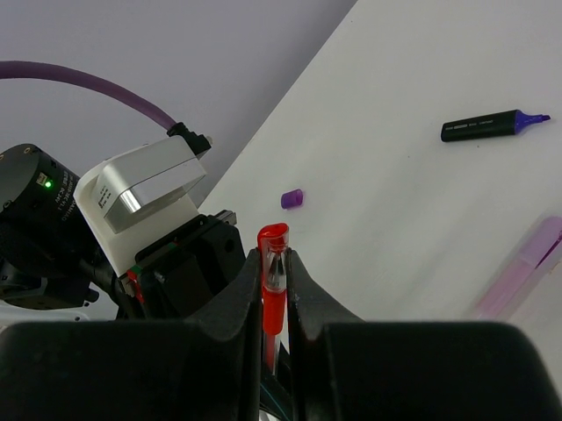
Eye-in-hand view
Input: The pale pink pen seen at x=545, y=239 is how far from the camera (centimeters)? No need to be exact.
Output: About 28 centimeters.
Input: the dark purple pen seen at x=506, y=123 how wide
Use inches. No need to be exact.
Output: I'd estimate 1 inch.
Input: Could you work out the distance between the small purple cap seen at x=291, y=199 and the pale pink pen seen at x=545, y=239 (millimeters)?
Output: It comes to 307 millimeters.
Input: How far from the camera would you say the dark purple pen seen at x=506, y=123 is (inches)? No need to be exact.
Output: I'd say 13 inches.
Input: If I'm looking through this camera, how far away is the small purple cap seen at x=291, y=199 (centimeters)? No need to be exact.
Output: 51 centimeters.
